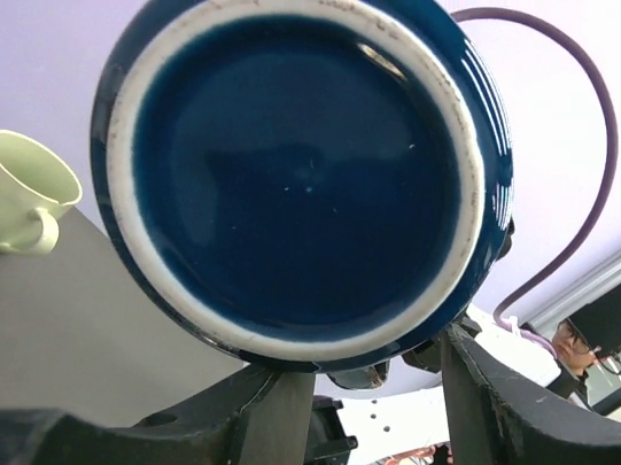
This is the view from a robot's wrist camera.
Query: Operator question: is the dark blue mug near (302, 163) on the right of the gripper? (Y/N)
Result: N
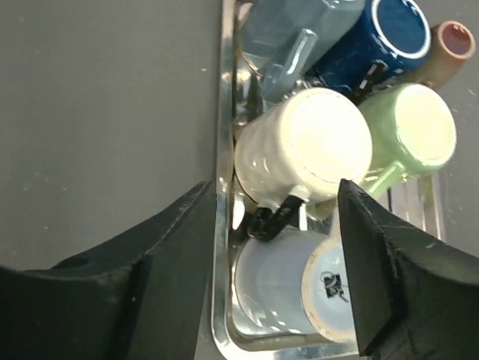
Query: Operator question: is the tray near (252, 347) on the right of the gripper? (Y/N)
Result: N
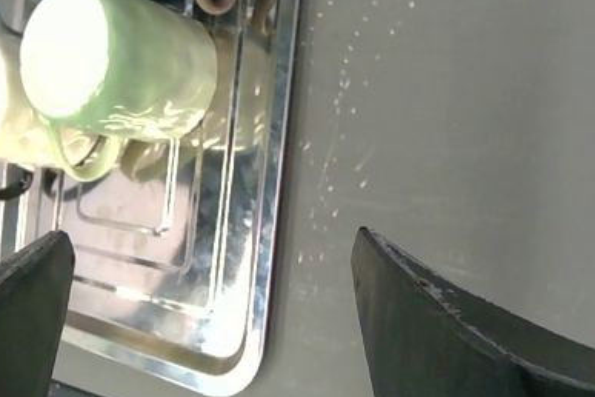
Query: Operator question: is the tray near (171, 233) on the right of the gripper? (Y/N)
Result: N
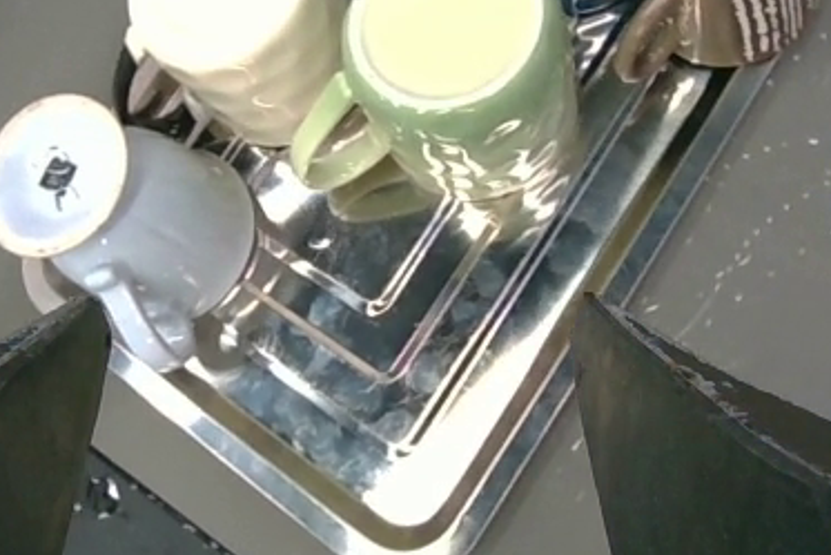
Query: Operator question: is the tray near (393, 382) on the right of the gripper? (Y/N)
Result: Y
